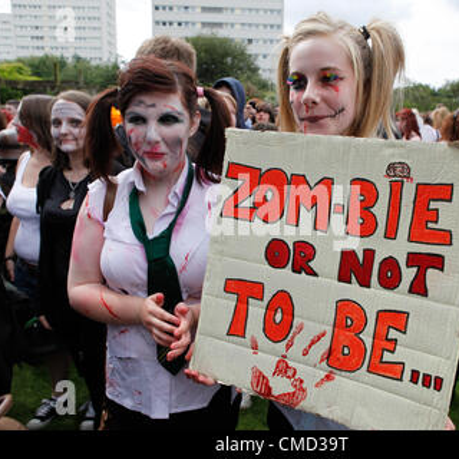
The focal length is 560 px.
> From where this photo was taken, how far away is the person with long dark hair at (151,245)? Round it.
105cm
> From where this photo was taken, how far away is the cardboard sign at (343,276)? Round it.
87cm
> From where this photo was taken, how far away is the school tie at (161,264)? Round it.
104cm
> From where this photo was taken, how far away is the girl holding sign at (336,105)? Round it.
99cm
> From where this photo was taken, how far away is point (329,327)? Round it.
87cm
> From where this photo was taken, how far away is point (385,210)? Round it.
85cm
